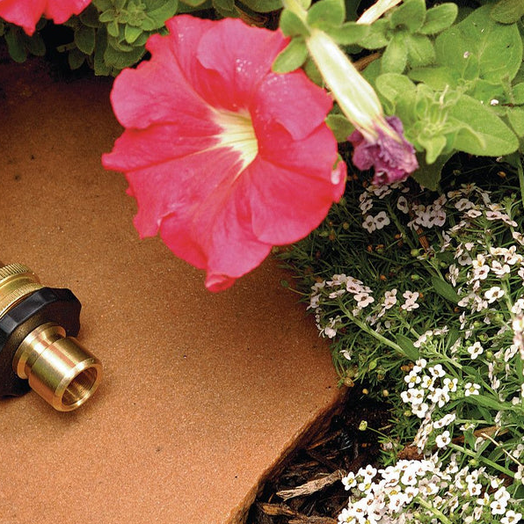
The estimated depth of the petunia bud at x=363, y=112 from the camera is 19.5 in.
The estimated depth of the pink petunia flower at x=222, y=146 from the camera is 20.3 in.
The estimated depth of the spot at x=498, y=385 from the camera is 22.0 in.
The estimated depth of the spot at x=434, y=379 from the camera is 22.6 in.
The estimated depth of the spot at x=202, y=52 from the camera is 19.9 in.
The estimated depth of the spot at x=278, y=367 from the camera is 24.1 in.
